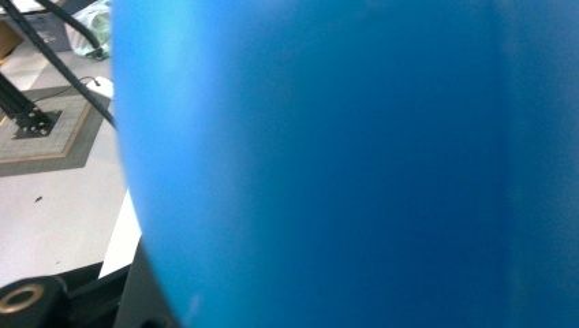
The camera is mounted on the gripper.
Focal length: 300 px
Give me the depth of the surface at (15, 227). 113.4 cm
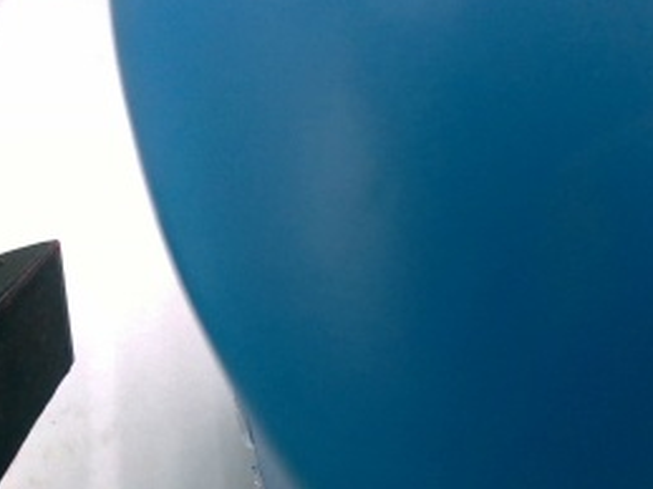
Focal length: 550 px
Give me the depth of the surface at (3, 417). 7.6 cm
